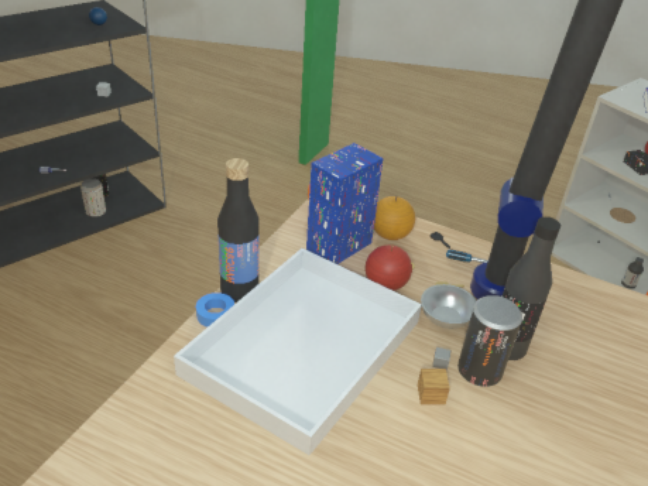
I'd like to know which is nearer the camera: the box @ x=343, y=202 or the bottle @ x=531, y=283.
the bottle
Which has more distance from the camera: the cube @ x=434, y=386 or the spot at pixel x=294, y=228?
the spot at pixel x=294, y=228
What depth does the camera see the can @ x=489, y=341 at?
88.3 cm
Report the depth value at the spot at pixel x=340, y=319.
102.7 cm
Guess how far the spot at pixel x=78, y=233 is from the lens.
261.1 cm
